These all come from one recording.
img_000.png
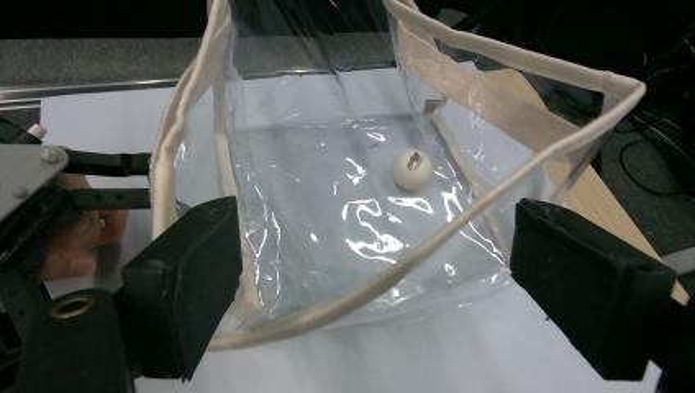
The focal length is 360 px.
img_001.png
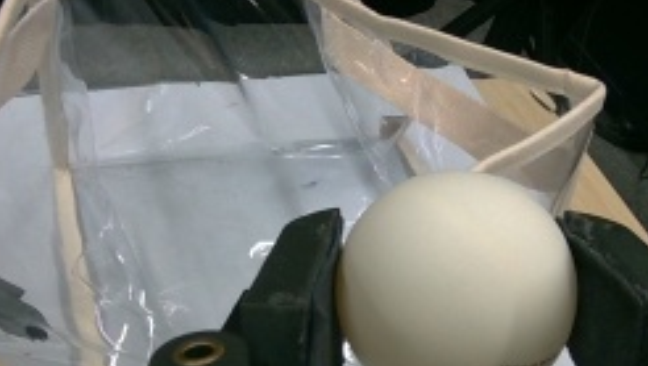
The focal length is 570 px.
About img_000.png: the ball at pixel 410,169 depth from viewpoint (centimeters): 37.3
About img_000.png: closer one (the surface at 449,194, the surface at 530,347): surface at 530,347
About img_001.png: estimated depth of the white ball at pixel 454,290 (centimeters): 7.9
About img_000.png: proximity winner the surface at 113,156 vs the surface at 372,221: surface at 113,156
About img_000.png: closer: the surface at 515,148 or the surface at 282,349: surface at 282,349
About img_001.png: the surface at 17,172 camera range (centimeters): 38.2
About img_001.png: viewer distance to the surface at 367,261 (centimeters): 8.7
